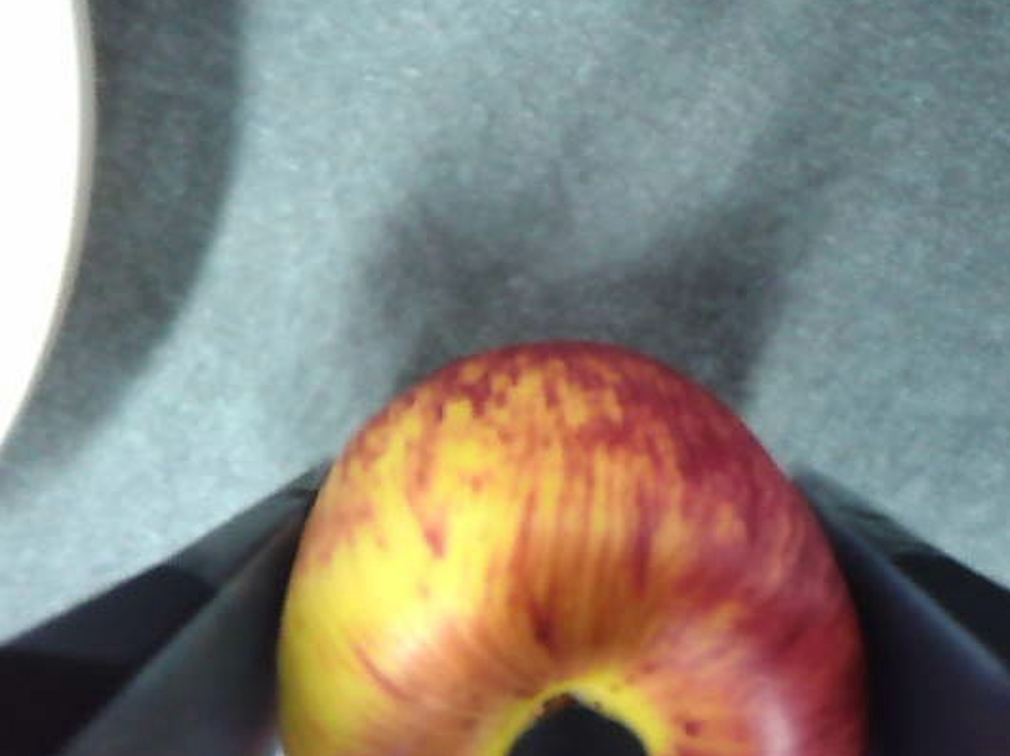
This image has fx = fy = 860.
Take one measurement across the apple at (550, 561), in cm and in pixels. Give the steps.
Actual size ≈ 5.9 cm
Opposite edges: (296, 561), (833, 561)
Size in the image = 833 − 296 = 537 px
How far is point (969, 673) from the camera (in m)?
0.084
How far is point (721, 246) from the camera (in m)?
0.143
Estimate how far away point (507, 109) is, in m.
0.138
